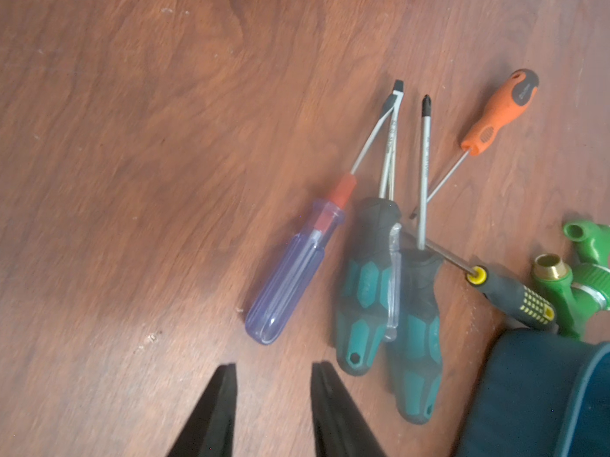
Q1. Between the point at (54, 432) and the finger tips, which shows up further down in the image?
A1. the point at (54, 432)

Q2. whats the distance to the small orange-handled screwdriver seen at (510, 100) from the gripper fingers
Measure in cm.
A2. 26.4 cm

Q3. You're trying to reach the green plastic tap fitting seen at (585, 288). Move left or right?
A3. right

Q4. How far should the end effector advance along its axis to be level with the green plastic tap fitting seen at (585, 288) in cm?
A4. 16.3 cm

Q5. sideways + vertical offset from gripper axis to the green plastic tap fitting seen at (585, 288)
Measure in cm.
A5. right: 30.9 cm and down: 11.5 cm

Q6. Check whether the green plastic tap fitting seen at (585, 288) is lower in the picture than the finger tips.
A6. no

